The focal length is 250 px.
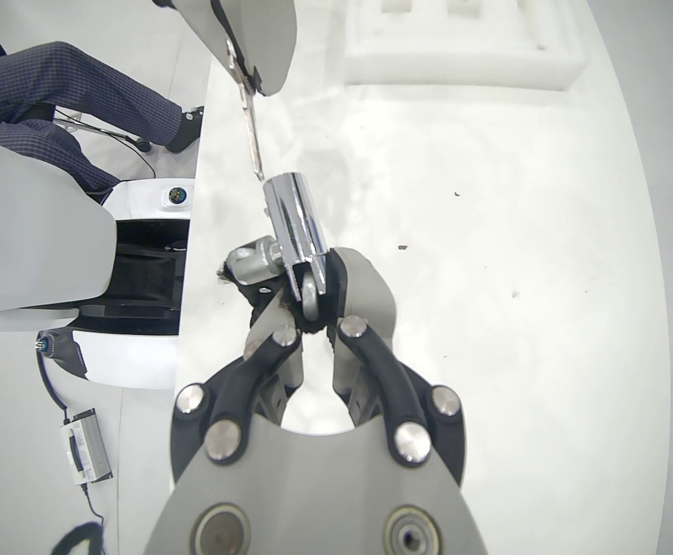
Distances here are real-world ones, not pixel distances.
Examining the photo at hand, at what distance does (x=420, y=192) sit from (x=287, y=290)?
26.2cm

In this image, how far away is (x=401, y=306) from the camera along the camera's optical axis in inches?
11.52

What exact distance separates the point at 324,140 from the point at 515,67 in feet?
0.847

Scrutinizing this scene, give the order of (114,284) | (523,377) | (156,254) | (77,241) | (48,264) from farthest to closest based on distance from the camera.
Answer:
(156,254), (114,284), (77,241), (48,264), (523,377)

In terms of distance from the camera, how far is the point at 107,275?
0.394 metres

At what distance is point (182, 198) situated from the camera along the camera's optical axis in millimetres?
666

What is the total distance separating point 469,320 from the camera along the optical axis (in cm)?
27.8

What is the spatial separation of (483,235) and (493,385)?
0.557 feet

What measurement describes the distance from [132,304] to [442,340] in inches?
30.90

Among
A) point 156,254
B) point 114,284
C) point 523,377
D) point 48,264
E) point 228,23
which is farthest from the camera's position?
point 156,254

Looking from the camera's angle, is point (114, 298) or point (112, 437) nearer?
point (114, 298)

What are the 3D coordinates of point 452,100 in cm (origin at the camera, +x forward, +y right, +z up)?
(31.9, 17.3, 22.6)

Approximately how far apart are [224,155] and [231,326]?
245 mm

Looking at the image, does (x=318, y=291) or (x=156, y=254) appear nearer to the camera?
(x=318, y=291)

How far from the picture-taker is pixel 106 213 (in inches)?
15.35

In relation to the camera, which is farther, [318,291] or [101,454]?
[101,454]

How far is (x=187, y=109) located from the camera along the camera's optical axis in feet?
3.850

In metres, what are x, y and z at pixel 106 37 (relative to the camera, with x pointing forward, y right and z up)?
(1.364, -1.310, 1.410)

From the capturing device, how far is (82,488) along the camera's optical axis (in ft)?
3.061

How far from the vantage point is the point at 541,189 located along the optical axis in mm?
285

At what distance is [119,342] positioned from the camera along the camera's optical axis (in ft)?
2.057

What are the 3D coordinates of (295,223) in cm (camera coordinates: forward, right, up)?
(10.6, -1.2, 1.9)

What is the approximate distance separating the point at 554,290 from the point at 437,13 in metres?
0.384
